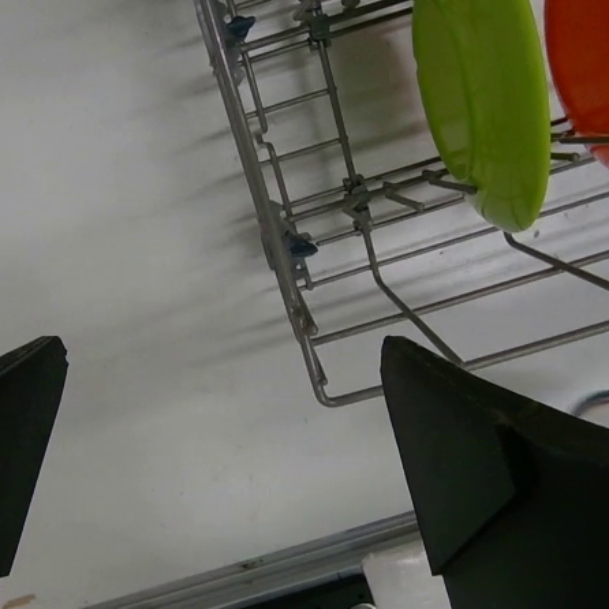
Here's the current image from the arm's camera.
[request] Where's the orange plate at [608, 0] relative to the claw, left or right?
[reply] Right
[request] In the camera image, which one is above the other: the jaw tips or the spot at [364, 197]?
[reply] The spot at [364, 197]
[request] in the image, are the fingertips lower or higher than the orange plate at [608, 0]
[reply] Lower
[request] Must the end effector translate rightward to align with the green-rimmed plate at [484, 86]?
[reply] Yep
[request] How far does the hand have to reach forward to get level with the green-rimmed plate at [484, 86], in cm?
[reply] About 11 cm
